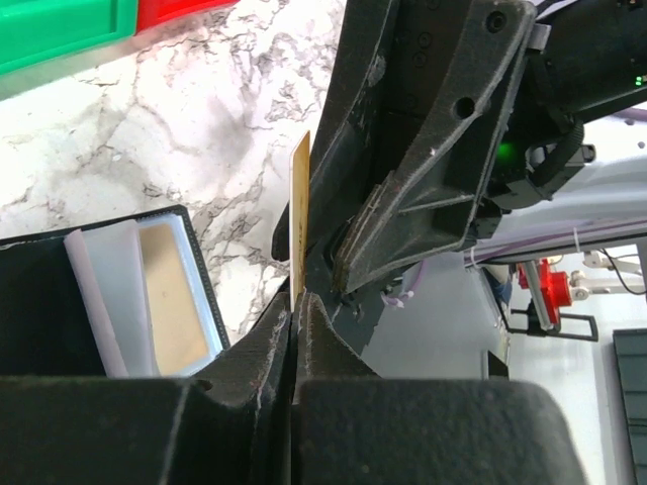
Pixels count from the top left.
Tell me: pixel <376, 274> or pixel <163, 79>, which is nearer the camera?
Of pixel <376, 274> and pixel <163, 79>, the shallower in depth is pixel <376, 274>.
Would you say pixel <213, 167> or pixel <554, 97> is farther from the camera?
Measured from the camera, the farther of pixel <213, 167> and pixel <554, 97> is pixel <213, 167>.
How far apart are pixel <554, 97> and pixel <163, 79> in real space, point to point? Round it.
The straight-line distance between pixel <554, 97> and pixel <163, 79> is 0.24 metres.
please estimate depth for pixel <280, 166>
Round it.
The range from the camera to pixel <280, 166> is 0.39 metres.
how far away is pixel <580, 425> from the camera in this shot
Round it.
Pixel <580, 425> sits 2.37 metres from the camera.
What's the camera's distance to pixel <48, 210>? Round it.
The distance from the camera to pixel <48, 210> is 0.22 metres.
